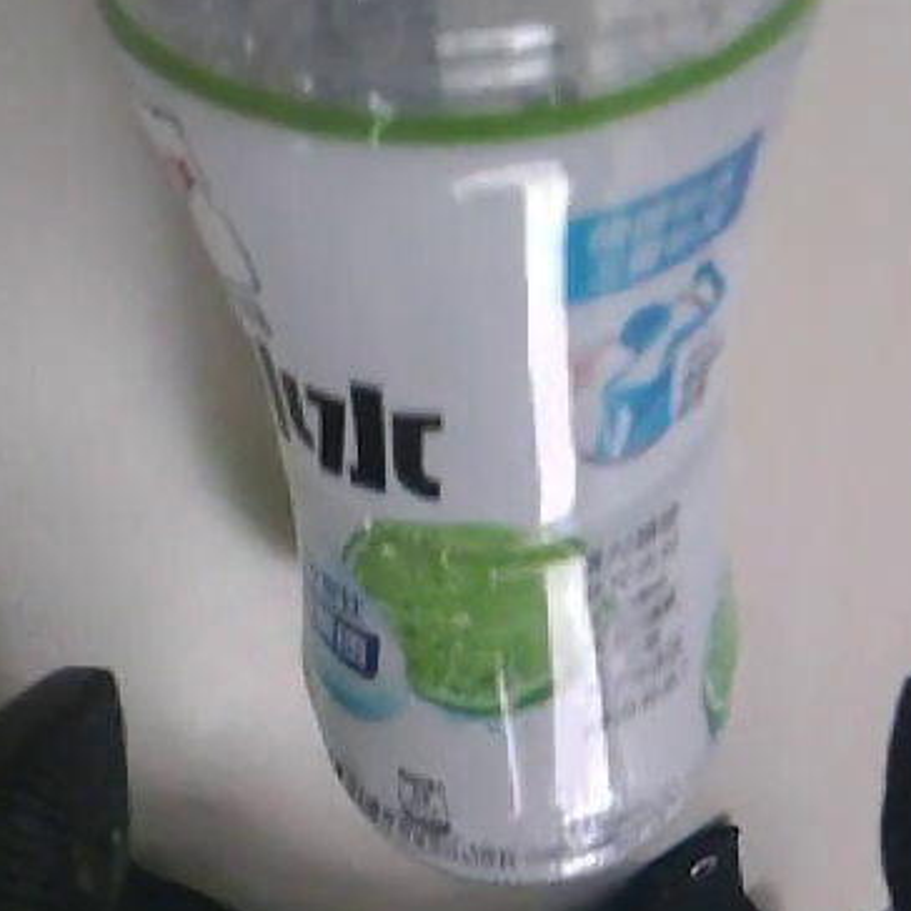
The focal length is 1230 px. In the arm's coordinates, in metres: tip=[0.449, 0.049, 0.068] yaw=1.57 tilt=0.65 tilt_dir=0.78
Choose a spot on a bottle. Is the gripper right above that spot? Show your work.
Bottle: pixel (461, 103)
Spot straight below the gripper: (381, 525)
Gap right in the image ≈ 0.006 m
Gap up in the image ≈ 0.057 m
Image right, in the arm's axes = (cos(yaw), sin(yaw)) = (cos(1.57), sin(1.57)) = (0.001, 1.000)
Image up, in the arm's axes = (-sin(yaw), cos(yaw)) = (-1.000, 0.001)
Move = gap right * image right + gap up * image up = 0.006 * (0.001, 1.000) + 0.057 * (-1.000, 0.001) = (-0.057, 0.006) m
New position = tip + move = (0.449, 0.049) + (-0.057, 0.006) = (0.392, 0.055) m
Distance to move = sqrt((-0.057)^2 + 0.006^2) = 0.057 m
Lined up (within 0.02 m)? 0.057 >= 0.02, so no
